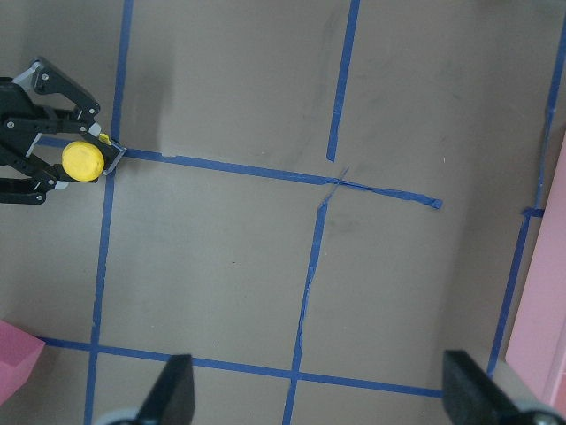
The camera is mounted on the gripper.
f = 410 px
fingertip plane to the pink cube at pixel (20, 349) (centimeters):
28
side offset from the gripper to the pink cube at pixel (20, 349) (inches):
12 to the left
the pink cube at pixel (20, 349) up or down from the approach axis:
down
